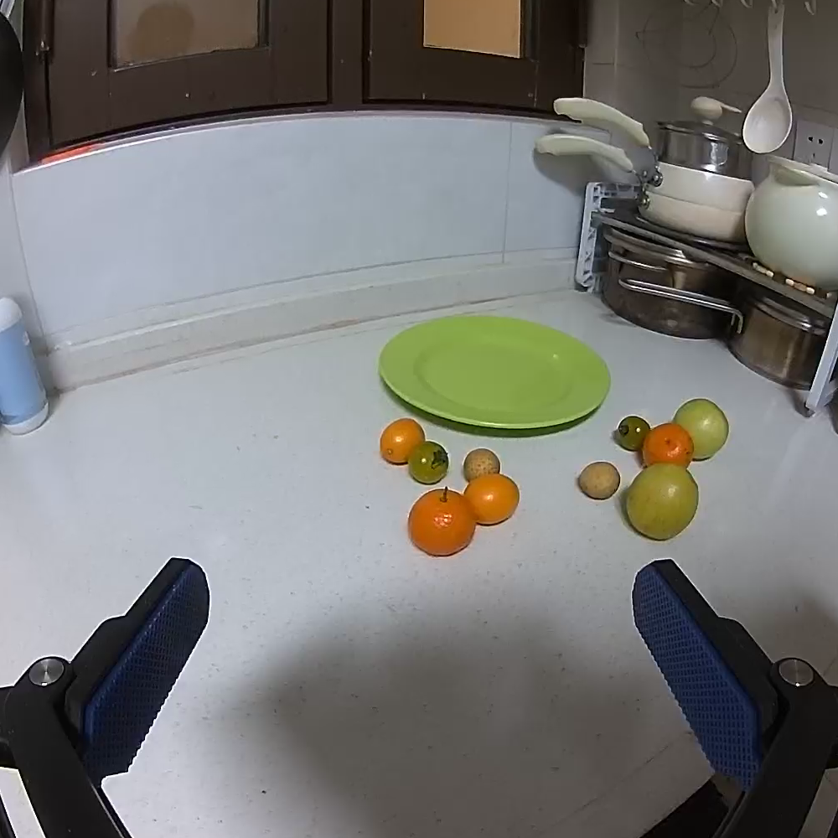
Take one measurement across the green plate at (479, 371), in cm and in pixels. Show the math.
Actual span ~ 21.8 cm
Edge pixels: (380, 357), (609, 386)
Span in the image = sqrt((609 - 380)**2 + (386 - 357)**2) = 231 px
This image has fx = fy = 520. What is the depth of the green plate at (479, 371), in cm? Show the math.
Depth = focal length * actual span / span in the image = 520 * 21.8 / 231 = 49.1 cm
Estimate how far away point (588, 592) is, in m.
0.283
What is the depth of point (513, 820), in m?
0.171
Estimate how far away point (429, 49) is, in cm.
53.7
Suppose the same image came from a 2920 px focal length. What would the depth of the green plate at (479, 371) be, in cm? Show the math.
Depth = focal length * actual span / span in the image = 2920 * 21.8 / 231 = 275.6 cm
